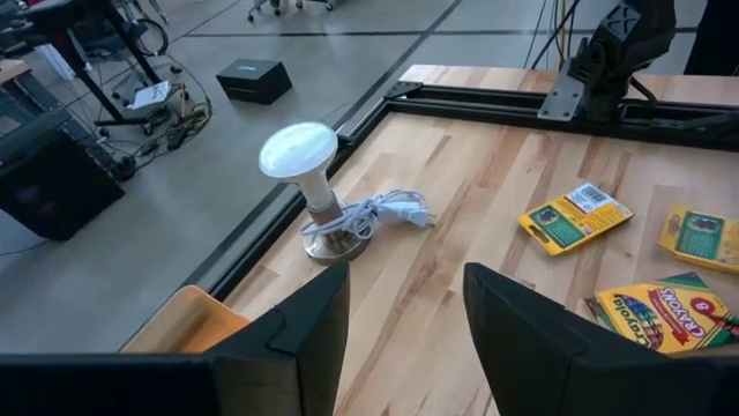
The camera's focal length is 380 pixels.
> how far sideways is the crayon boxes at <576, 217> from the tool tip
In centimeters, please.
From here, 23.7 centimeters right.
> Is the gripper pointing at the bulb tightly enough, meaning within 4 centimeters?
no
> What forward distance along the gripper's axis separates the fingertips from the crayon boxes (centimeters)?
Roughly 32.8 centimeters ahead of the tips.
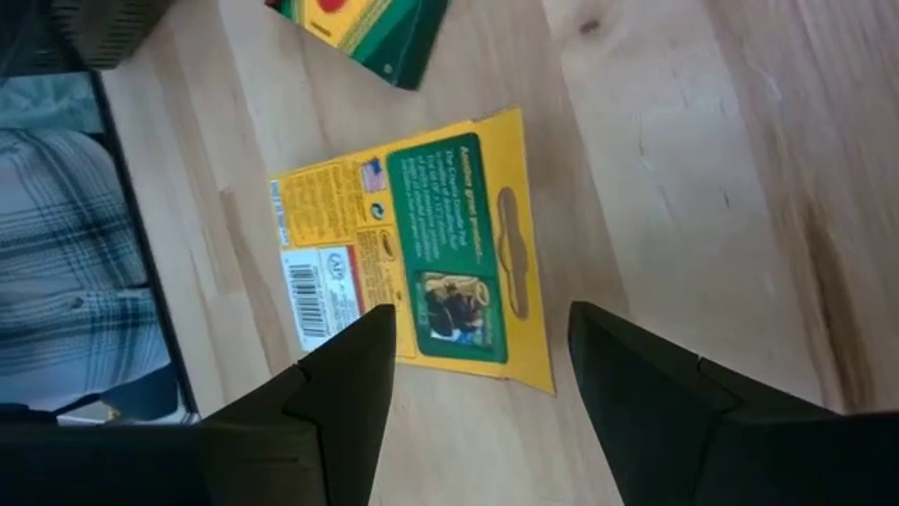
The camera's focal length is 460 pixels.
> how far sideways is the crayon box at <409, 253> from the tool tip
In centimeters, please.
From here, 2.3 centimeters left.
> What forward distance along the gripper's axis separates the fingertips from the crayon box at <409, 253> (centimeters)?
Roughly 3.6 centimeters ahead of the tips.
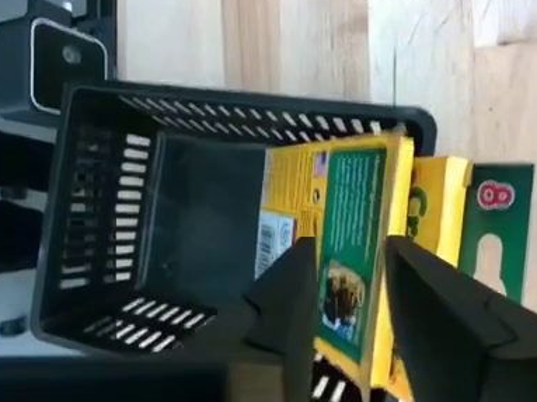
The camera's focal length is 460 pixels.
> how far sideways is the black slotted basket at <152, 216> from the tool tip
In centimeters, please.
From here, 9.8 centimeters left.
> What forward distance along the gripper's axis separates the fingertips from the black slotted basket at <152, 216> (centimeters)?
Roughly 12.3 centimeters ahead of the tips.
